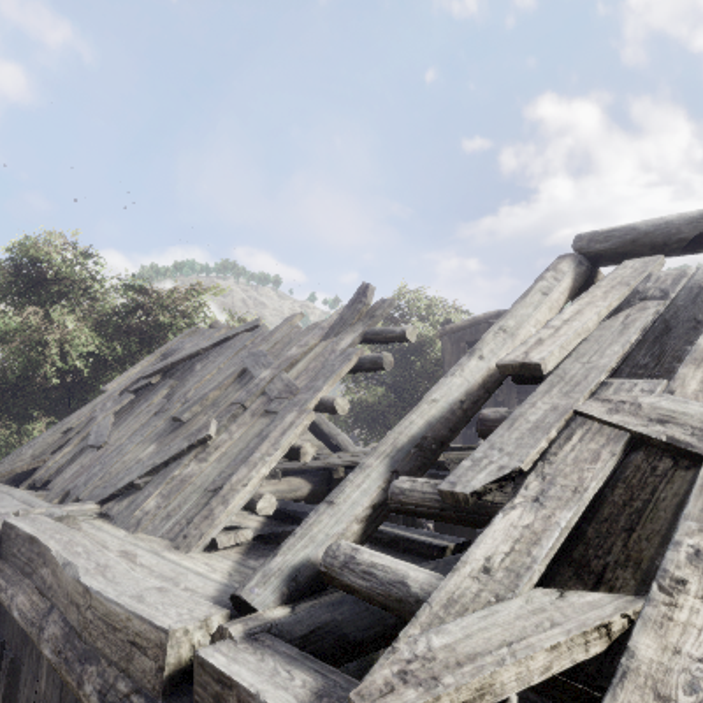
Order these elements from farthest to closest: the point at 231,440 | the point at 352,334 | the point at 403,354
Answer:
the point at 403,354 → the point at 352,334 → the point at 231,440

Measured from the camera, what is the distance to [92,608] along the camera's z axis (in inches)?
166

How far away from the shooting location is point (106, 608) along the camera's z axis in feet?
13.2

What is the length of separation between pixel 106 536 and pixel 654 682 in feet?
18.7

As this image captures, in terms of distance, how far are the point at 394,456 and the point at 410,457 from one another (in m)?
0.13

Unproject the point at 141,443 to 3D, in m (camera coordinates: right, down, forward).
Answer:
(-3.15, 1.39, 8.56)

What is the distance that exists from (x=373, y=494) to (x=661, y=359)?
2.14 m

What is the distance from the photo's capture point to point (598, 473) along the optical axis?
2714 mm

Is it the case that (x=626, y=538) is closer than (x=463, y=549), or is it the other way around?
(x=626, y=538)

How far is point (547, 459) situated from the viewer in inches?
118

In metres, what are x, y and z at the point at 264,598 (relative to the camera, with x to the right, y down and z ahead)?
(-0.53, 1.52, 3.51)

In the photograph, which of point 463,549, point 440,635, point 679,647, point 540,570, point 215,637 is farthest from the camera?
point 463,549

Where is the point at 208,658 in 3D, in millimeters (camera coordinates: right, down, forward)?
(-728, 1565, 2928)

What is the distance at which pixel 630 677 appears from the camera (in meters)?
1.79

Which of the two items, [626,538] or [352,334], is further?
[352,334]

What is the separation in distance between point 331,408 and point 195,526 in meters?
1.97

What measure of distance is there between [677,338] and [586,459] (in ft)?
4.75

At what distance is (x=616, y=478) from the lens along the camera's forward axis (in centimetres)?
268

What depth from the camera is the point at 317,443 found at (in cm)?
1540

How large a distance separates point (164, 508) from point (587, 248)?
18.5 feet

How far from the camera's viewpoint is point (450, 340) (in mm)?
21337

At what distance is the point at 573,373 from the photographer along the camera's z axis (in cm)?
374

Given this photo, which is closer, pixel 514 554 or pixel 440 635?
pixel 440 635
